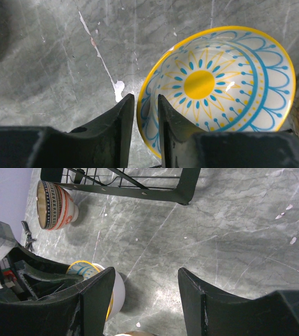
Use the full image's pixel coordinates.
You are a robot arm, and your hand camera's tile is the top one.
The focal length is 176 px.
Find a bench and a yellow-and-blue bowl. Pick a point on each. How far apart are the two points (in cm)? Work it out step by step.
Bench: pixel (62, 39), depth ≈ 18.6 cm
Yellow-and-blue bowl: pixel (200, 84), depth ≈ 17.2 cm
Difference across the image ≈ 15.1 cm
Depth difference = 18.6 − 17.2 = 1.4 cm
Straight-line distance = √(difference across the image² + depth difference²) = √(15.1² + 1.4²) = 15.2 cm
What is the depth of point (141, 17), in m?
0.177
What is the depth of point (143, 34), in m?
0.183
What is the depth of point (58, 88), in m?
0.206
